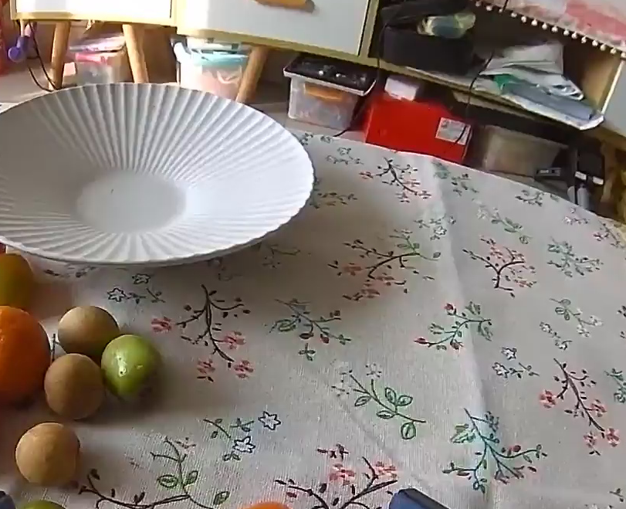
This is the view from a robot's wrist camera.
How far does the camera sit from the surface at (25, 336)? A rough figure will do.
20 cm.
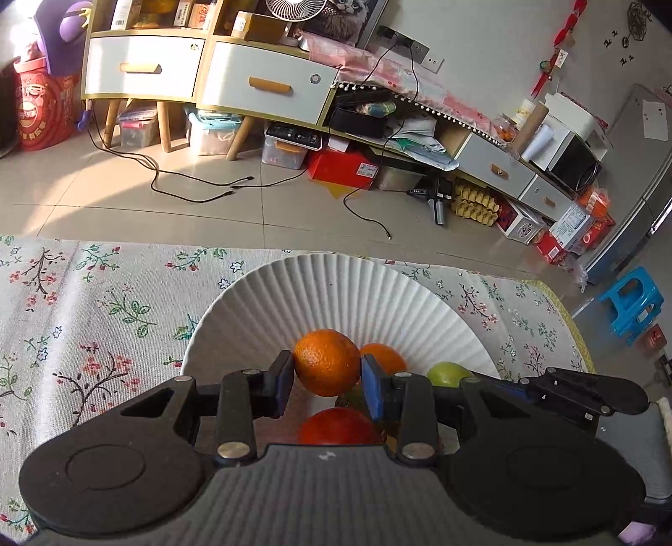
How far does the camera sit from the surface at (505, 267)? A rough figure will do.
118 cm.
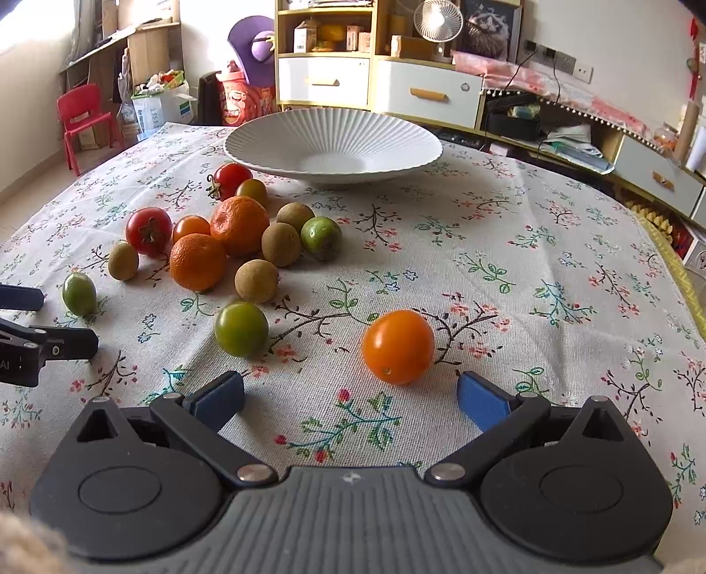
How far does the camera sit from the surface at (471, 474)? A rough figure will do.
5 cm.
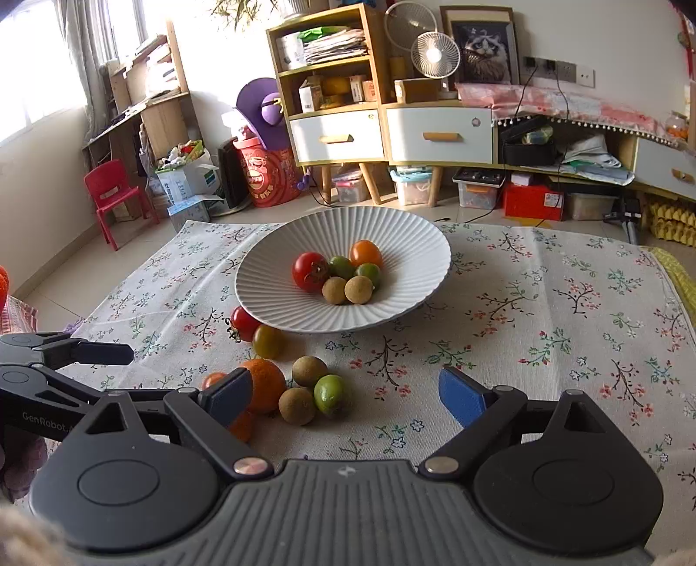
How far does the camera sit from the surface at (406, 207)? A rough figure will do.
120 cm.
